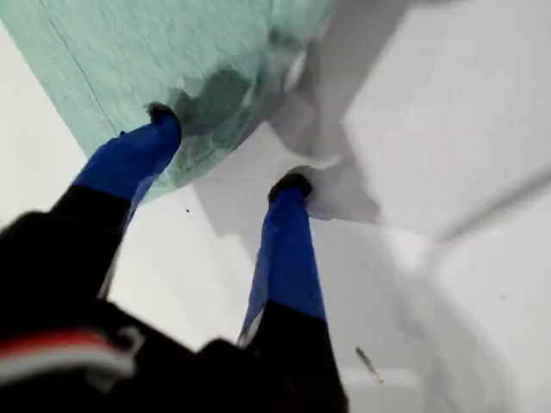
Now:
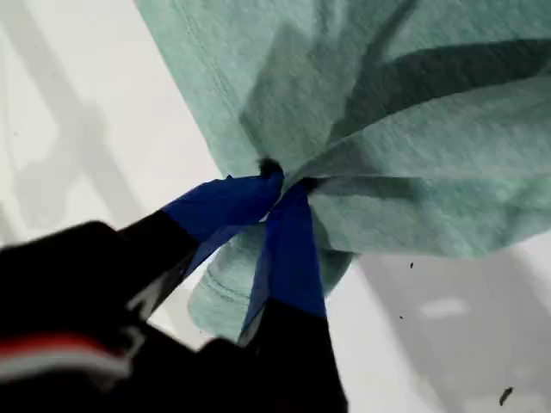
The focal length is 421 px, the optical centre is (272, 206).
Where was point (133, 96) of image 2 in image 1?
out of view
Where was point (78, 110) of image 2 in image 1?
out of view
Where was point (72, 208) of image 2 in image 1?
out of view
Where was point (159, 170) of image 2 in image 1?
out of view
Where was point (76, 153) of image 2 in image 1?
out of view
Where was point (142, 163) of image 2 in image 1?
out of view
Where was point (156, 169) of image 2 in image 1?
out of view
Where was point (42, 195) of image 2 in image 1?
out of view
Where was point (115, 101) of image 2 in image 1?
out of view
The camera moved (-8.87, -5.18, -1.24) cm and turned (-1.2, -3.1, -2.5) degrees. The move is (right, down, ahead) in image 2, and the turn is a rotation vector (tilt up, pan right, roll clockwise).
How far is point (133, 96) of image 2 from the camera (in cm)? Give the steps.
Match in image 1: out of view, so can't triangulate
Estimated depth ≈ 21.5 cm
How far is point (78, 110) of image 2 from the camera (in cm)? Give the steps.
Match in image 1: out of view, so can't triangulate
Estimated depth ≈ 24.0 cm
